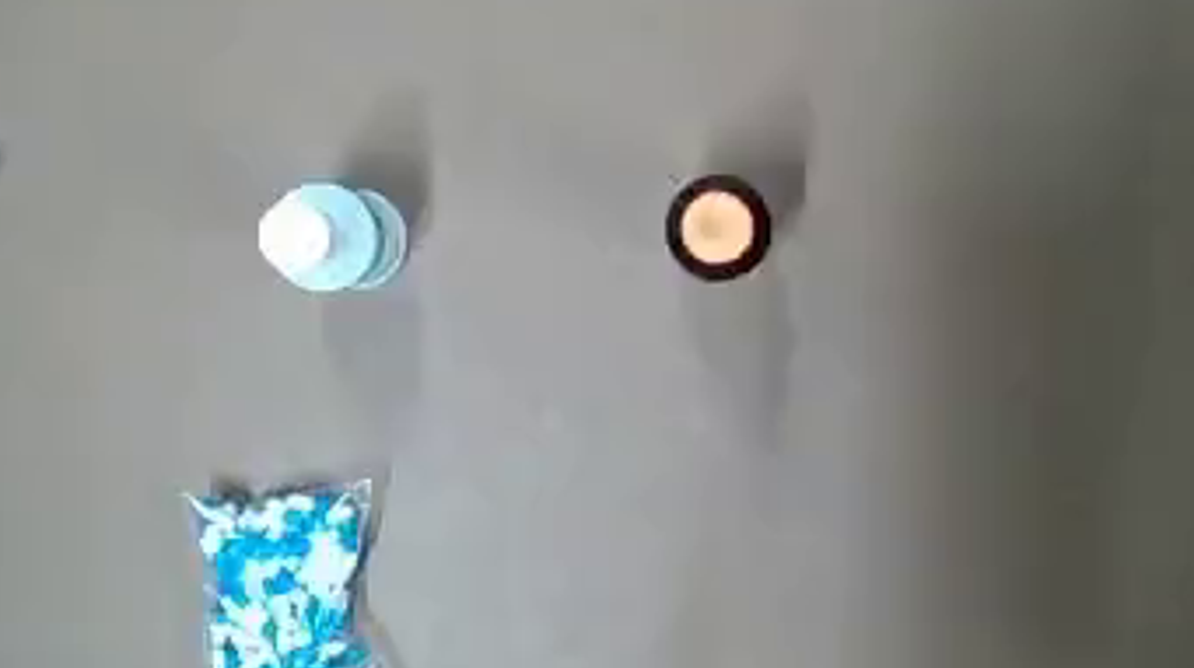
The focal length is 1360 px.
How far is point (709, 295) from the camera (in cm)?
64.3
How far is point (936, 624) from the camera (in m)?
0.654
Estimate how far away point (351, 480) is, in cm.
65.0
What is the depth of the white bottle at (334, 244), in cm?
56.1
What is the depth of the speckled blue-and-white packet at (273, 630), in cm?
65.4
